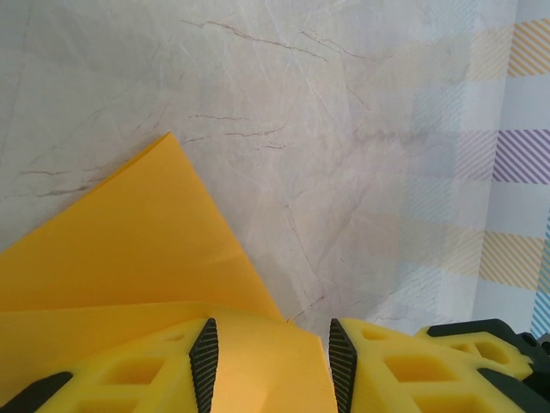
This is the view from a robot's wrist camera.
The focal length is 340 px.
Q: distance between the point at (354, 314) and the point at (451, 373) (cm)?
Between the point at (354, 314) and the point at (451, 373), the distance is 14.2 cm.

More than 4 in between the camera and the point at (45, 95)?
no

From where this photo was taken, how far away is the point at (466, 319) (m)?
The point at (466, 319) appears at a camera distance of 0.507 m.

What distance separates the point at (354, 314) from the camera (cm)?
Measured from the camera, the point at (354, 314) is 19.8 cm away.

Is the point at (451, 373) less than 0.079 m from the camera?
yes

